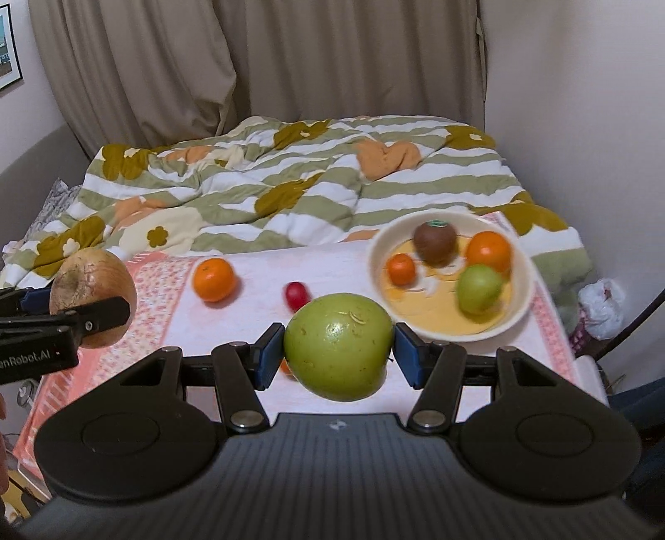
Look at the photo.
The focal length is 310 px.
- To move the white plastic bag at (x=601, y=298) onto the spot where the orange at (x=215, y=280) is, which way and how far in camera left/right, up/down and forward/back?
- left: 806 mm, up: 76 mm, back: 204 mm
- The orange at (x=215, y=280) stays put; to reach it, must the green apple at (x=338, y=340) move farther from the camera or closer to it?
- farther
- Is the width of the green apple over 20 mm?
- yes
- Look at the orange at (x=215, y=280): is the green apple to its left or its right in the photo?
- right
